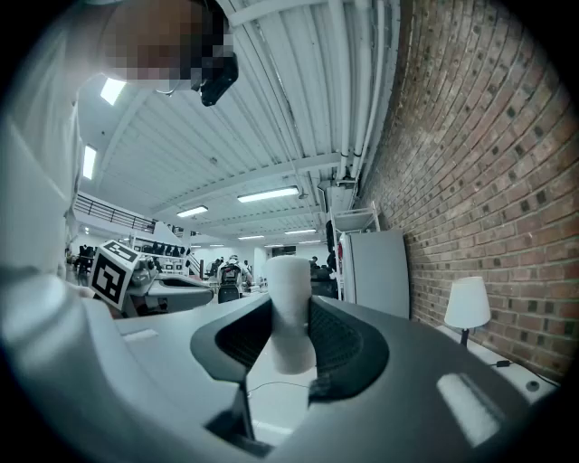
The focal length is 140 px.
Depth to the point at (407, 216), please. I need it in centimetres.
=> 101.4 cm.
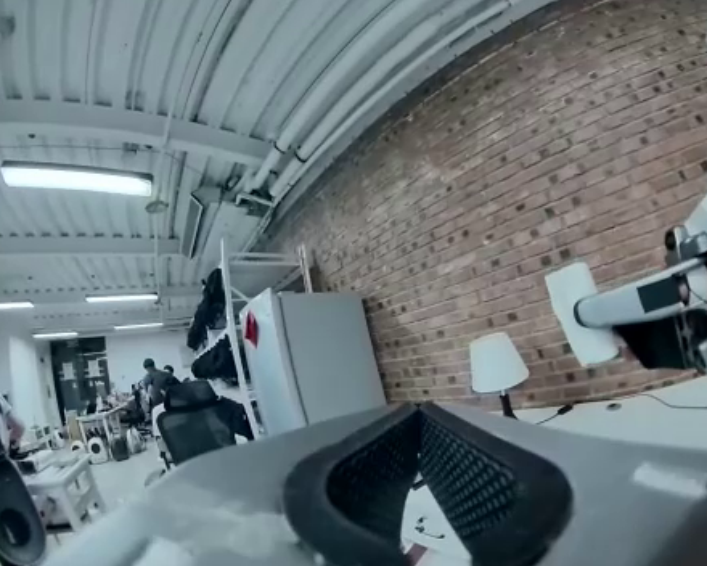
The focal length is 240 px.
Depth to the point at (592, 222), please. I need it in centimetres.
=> 59.6 cm.
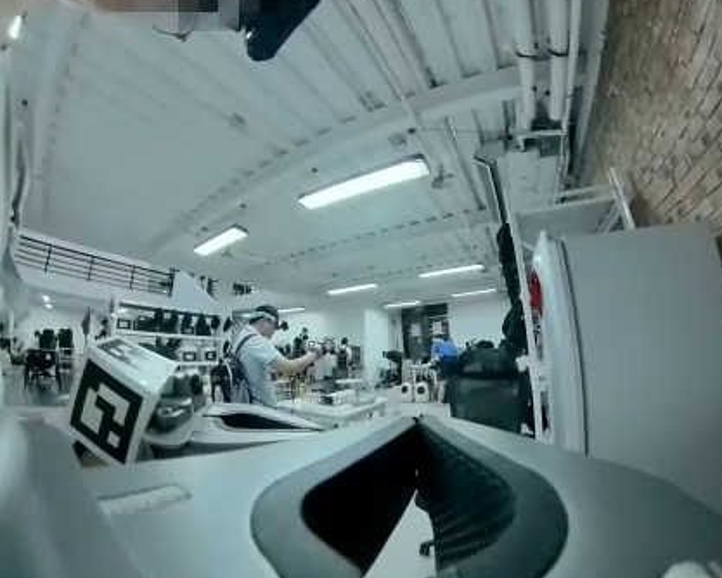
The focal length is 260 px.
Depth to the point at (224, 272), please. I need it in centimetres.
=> 444.4 cm.
